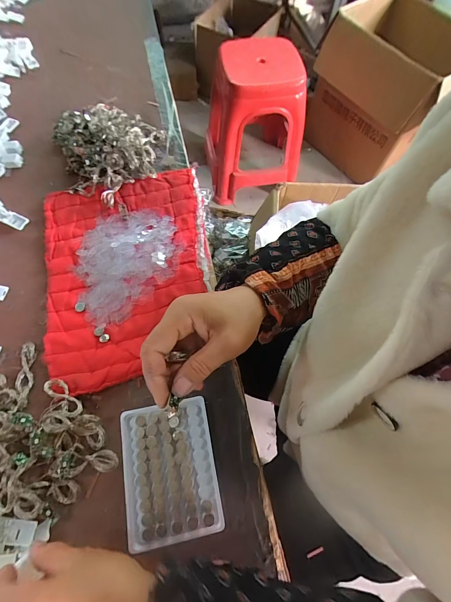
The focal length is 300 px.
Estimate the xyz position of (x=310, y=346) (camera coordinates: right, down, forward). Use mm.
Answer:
(88, 47, 306)

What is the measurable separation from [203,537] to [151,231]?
36.6 cm

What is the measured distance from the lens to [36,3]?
0.72m

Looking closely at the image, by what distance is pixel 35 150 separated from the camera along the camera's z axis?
50.2cm

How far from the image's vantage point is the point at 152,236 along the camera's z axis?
0.42m

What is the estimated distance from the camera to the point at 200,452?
32.4 centimetres

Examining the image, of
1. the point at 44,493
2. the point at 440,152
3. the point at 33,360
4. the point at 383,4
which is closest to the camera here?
the point at 440,152

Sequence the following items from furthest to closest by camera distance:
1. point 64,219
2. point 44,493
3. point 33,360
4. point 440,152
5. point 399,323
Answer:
1. point 64,219
2. point 33,360
3. point 44,493
4. point 440,152
5. point 399,323

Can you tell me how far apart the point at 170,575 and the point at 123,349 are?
224mm

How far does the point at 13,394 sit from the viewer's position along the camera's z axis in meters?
0.34

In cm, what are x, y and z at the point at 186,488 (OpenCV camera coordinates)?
(-4.1, 19.6, 31.0)

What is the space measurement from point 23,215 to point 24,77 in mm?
360

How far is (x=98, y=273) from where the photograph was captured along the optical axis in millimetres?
396

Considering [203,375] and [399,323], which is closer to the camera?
[399,323]

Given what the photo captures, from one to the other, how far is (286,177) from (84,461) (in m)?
1.32

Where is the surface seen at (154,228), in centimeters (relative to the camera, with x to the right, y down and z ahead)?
(-10.3, -10.4, 42.8)

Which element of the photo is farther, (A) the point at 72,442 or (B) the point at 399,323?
(A) the point at 72,442

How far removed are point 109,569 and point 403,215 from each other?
13.21 inches

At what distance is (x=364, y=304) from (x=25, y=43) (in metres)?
0.83

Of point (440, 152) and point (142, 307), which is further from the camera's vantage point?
point (142, 307)

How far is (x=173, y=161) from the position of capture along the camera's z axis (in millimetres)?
496

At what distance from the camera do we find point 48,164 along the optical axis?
1.599 feet

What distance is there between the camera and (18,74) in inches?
22.78
